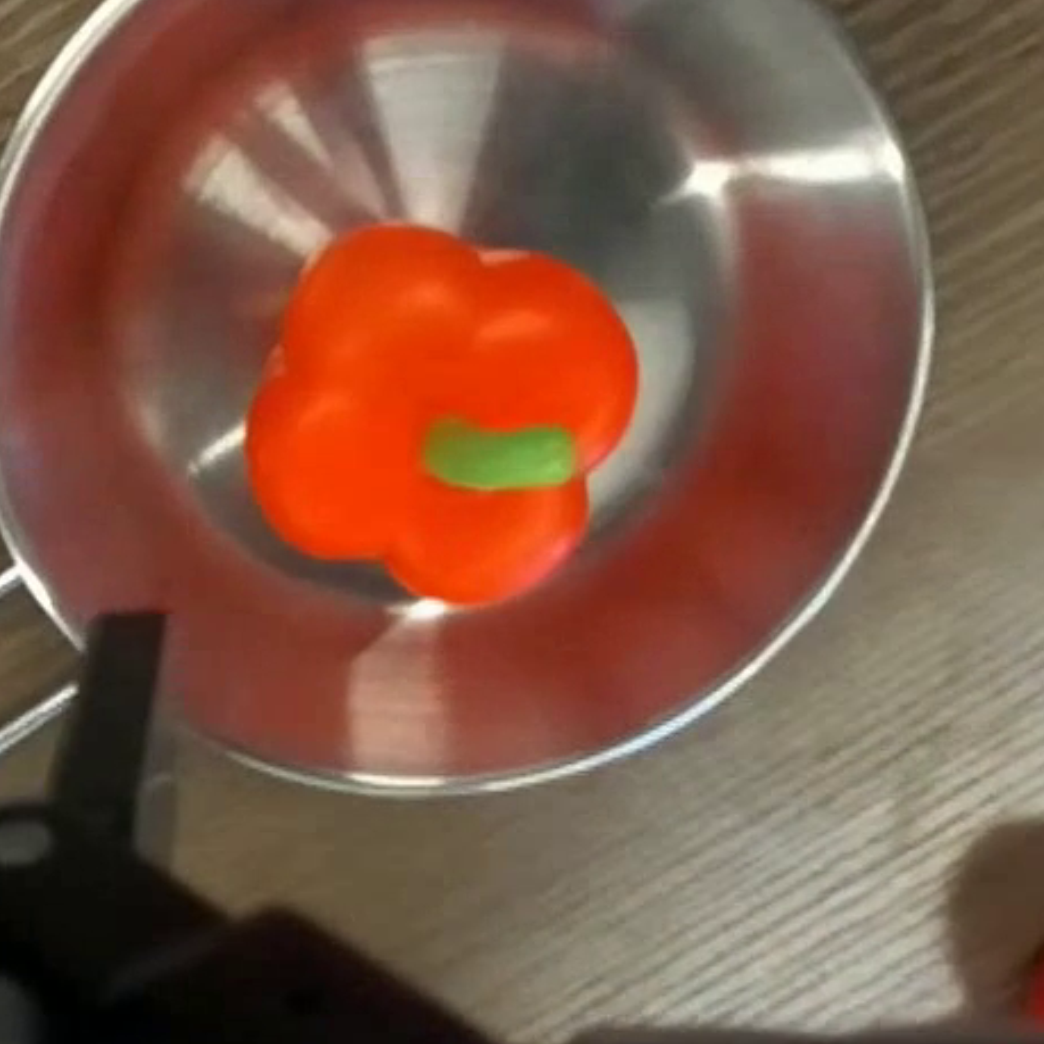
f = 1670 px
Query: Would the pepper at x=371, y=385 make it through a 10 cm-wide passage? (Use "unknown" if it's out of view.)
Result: yes
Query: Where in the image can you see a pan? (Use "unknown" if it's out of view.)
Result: x=781, y=371
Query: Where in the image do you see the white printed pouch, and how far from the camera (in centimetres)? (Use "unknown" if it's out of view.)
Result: unknown
